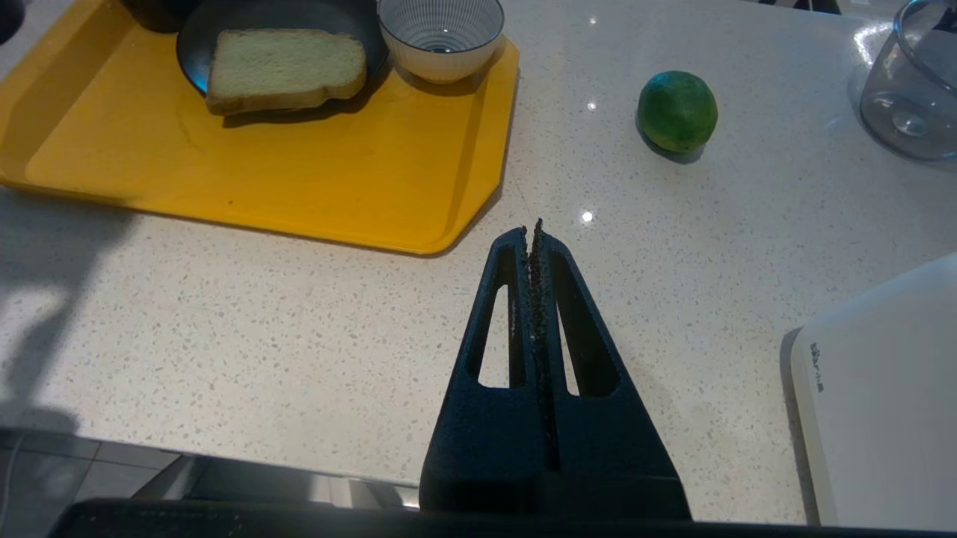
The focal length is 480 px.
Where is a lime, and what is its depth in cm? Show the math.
Pixel: (676, 103)
Endpoints: (677, 71), (677, 152)
Apparent span = 152 - 71 = 81 px
Real span ≈ 7.2 cm
Distance from the camera = focal length · real span / apparent span = 480 · 7.2 / 81 = 42.7 cm
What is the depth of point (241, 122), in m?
0.44
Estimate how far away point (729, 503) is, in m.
0.32
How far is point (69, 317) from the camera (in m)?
0.34
